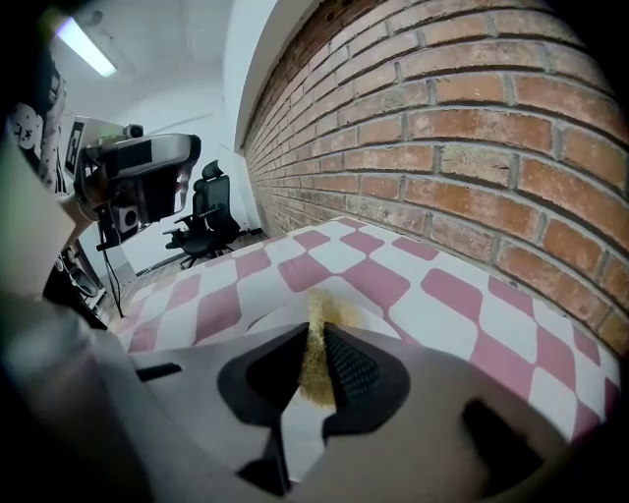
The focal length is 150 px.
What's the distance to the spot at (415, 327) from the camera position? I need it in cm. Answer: The depth is 12.5 centimetres.
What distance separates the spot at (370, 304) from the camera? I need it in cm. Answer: It's roughly 16.2 centimetres from the lens.
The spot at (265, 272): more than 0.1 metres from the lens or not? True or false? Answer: true
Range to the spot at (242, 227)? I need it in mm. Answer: It's 2474 millimetres away.
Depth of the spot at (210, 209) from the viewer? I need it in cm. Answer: 145.7 centimetres or so.
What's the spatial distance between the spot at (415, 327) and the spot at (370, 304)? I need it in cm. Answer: roughly 5.6 centimetres
